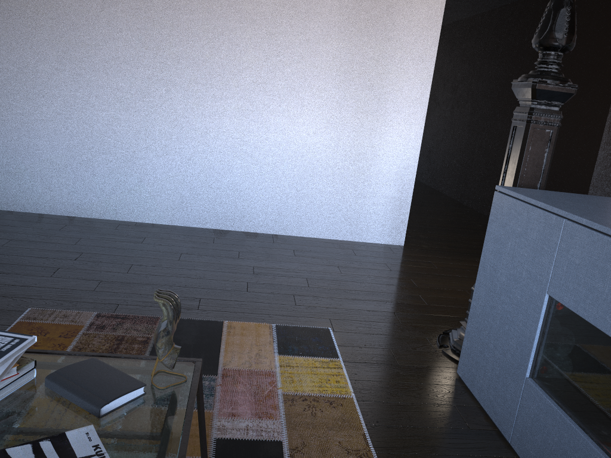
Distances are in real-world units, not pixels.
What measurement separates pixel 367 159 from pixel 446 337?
1.89 metres

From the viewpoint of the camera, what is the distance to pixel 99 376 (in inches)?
46.1

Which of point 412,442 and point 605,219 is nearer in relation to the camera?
point 605,219

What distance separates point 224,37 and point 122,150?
1130 millimetres

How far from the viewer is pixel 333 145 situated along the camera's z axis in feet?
13.5

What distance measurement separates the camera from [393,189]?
4.26 metres

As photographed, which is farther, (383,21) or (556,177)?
(556,177)

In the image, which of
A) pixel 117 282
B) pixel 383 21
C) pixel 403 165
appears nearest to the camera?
pixel 117 282

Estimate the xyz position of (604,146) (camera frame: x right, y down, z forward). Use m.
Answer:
(2.46, -0.71, 4.35)

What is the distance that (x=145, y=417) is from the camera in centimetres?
109

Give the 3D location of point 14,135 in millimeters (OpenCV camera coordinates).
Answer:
(-2123, -705, 3855)

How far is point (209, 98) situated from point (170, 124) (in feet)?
1.14

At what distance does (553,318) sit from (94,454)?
1.38 m

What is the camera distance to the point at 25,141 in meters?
3.87

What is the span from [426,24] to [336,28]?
26.6 inches

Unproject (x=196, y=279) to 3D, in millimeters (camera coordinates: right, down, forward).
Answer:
(-630, 274, 3044)

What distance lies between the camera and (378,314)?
9.41ft

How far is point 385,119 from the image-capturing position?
162 inches

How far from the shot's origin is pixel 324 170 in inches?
164

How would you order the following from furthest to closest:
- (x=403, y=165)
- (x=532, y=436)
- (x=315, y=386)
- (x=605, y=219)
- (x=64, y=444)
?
(x=403, y=165) > (x=315, y=386) > (x=532, y=436) > (x=605, y=219) > (x=64, y=444)

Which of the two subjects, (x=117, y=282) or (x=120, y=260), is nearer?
(x=117, y=282)

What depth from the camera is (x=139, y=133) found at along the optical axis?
155 inches

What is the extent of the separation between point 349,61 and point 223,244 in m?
1.66
